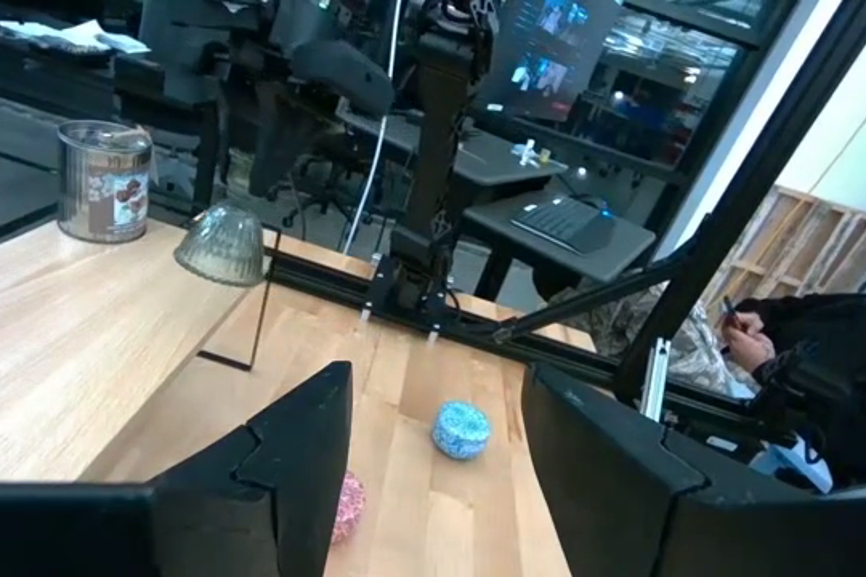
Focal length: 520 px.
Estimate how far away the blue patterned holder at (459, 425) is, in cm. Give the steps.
Actual size ~ 6.5 cm
Opposite edges: (448, 456), (473, 405)
Size in pixels = sqrt((473 - 448)**2 + (456 - 405)**2) = 57 px
Distance = focal length * actual size / size in pixels = 520 * 6.5 / 57 = 59.3 cm
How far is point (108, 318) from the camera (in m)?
0.390
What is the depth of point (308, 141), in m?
0.368
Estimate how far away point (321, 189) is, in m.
3.370
